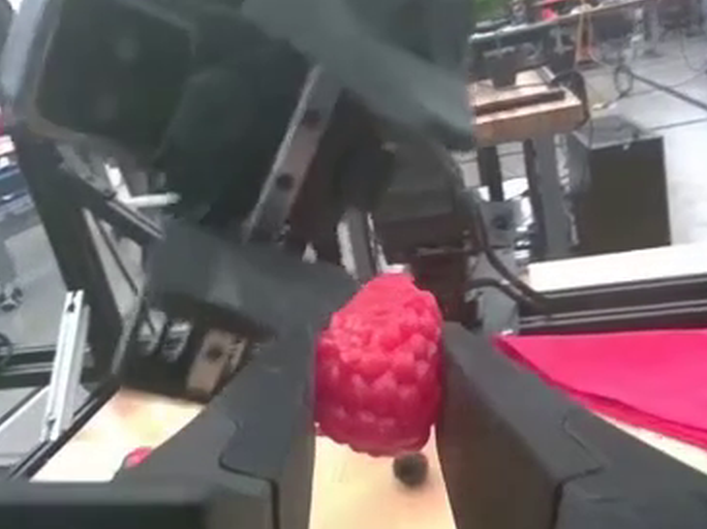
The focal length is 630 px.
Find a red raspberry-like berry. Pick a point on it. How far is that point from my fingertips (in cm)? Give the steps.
Where the fingertips would meet: at (380, 358), depth ≈ 10.9 cm
Red raspberry-like berry: at (380, 353), depth ≈ 9.6 cm
Forward = object depth − fingertip depth = 9.6 − 10.9 = -1.3 cm
Right of the fingertips ≈ -0.1 cm
Down from the fingertips ≈ -0.3 cm
Distance = √(forward² + right² + down²) = √((-1.3)² + (-0.1)² + (-0.3)²) = 1.3 cm
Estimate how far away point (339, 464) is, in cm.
45.6
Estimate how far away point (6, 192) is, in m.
4.007
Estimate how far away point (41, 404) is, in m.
0.649
